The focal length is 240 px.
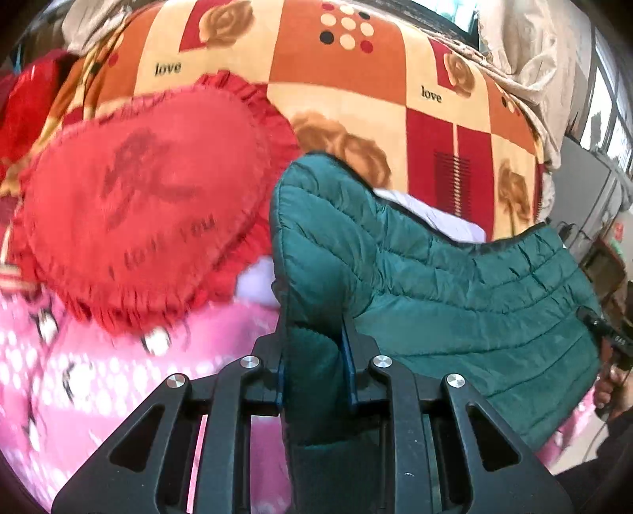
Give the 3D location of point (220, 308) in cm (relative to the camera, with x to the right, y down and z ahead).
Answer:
(-10.5, 5.6, 26.0)

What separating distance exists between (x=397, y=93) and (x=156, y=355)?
0.554 metres

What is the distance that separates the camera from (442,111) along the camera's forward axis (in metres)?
0.397

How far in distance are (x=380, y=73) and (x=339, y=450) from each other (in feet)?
1.733

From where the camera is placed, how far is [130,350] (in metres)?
0.193

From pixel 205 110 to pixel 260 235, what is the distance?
19.9 centimetres

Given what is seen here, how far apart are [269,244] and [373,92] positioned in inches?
13.25

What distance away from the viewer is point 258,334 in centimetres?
24.8

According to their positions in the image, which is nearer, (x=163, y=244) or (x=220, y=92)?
(x=163, y=244)

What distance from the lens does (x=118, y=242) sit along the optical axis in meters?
0.192

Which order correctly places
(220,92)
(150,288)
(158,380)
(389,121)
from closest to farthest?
(158,380)
(150,288)
(220,92)
(389,121)

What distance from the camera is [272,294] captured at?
29.2cm

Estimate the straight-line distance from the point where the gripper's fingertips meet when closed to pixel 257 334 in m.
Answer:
0.138

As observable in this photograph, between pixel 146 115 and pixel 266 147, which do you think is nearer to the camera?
pixel 146 115

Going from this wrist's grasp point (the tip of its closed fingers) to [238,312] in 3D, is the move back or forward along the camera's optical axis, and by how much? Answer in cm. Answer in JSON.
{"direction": "forward", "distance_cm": 13.2}

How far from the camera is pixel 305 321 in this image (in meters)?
0.100

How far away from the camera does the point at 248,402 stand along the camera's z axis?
2.53 inches

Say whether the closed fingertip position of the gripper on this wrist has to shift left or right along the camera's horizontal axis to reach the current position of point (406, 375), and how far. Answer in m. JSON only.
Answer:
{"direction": "right", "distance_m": 0.030}

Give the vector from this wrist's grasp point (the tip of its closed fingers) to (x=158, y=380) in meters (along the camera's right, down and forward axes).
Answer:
(-0.148, 0.081, 0.047)

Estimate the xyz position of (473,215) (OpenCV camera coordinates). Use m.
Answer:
(0.364, -0.100, 0.465)

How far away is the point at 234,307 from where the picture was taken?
0.878 feet

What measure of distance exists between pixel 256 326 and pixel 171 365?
0.104 meters

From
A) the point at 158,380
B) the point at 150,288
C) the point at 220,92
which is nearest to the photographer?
the point at 158,380

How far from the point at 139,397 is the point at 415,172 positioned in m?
0.531

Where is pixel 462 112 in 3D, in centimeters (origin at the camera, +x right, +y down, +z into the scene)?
(33.9, -33.5, 40.4)

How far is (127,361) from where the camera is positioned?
18.1 centimetres
